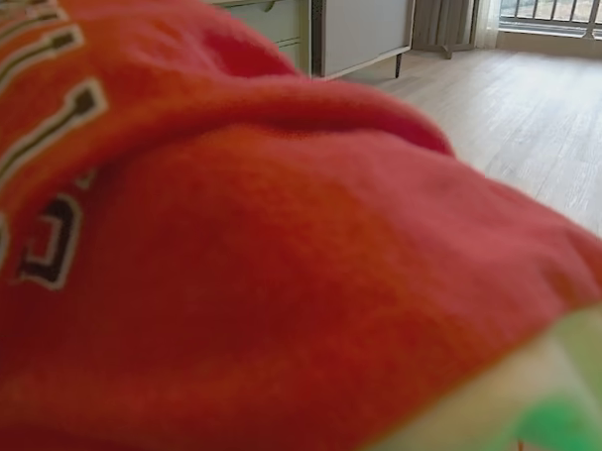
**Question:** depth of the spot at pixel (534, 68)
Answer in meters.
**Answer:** 2.75

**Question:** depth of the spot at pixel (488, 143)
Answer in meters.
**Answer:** 1.72

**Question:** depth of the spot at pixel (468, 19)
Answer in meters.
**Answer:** 3.13

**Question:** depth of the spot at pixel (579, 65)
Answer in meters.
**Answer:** 2.84

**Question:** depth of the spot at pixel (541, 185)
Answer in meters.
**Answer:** 1.42

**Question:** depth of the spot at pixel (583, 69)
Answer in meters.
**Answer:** 2.75

